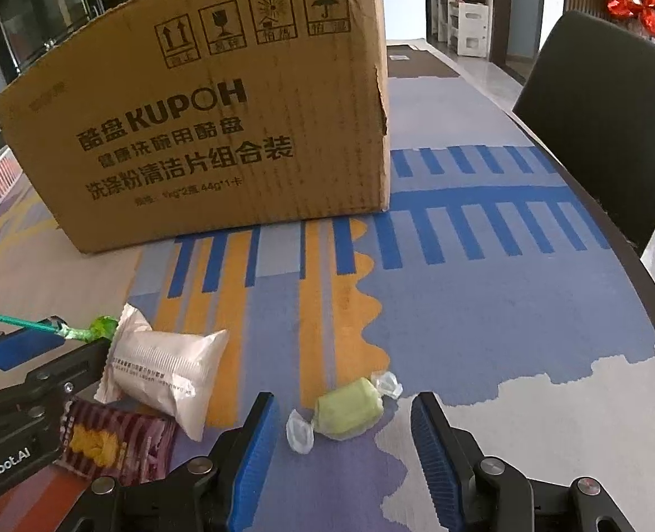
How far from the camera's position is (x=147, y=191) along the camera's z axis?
0.18m

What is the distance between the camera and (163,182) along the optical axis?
0.18 m

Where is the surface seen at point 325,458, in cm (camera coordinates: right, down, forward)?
(-0.1, 7.5, 11.9)

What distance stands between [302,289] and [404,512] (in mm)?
116

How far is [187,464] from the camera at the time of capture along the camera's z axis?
7.2 centimetres

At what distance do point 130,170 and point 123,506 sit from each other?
17.2 cm

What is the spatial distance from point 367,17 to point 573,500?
6.86 inches

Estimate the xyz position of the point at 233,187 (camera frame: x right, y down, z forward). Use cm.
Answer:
(-5.2, -4.5, 18.5)

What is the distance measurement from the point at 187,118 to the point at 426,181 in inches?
6.09

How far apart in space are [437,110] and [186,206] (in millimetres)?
247

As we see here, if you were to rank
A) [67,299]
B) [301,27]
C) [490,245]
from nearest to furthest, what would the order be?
[301,27]
[490,245]
[67,299]

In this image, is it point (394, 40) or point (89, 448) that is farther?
point (394, 40)

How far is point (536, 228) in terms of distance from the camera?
0.601 ft

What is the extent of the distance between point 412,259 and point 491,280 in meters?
0.04

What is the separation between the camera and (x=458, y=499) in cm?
6.1

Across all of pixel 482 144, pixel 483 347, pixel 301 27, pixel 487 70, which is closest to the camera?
pixel 301 27

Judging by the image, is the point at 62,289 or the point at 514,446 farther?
the point at 62,289

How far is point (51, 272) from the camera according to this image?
0.757ft

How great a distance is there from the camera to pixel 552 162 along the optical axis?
0.23 m

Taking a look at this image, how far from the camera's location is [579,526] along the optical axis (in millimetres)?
42

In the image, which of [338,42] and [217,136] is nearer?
[338,42]

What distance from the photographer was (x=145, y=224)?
0.670ft

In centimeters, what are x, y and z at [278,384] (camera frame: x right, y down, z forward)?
(-2.2, 5.1, 14.3)
